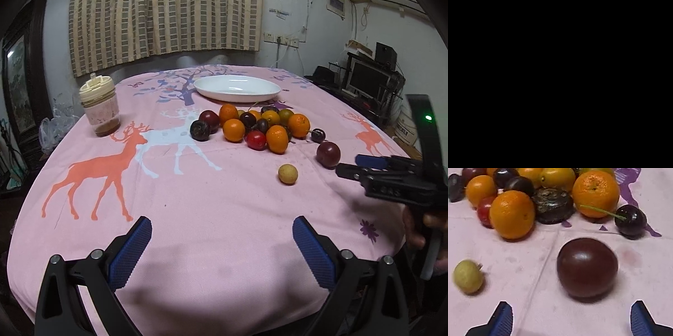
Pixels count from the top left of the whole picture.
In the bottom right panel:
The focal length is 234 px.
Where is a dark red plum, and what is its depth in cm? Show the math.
Pixel: (587, 268)
Endpoints: (578, 300), (593, 238)
Size in the image = √((593 - 578)² + (300 - 238)²) = 64 px
Physical size ≈ 4.3 cm
Depth = focal length × physical size / size in the image = 234 × 4.3 / 64 = 15.7 cm
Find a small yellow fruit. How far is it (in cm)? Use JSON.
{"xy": [468, 276], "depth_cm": 16.1}
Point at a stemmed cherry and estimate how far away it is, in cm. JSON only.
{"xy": [631, 220], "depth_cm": 19.3}
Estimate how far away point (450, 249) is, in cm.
20.6
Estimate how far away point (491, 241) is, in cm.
20.9
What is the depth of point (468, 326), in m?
0.146
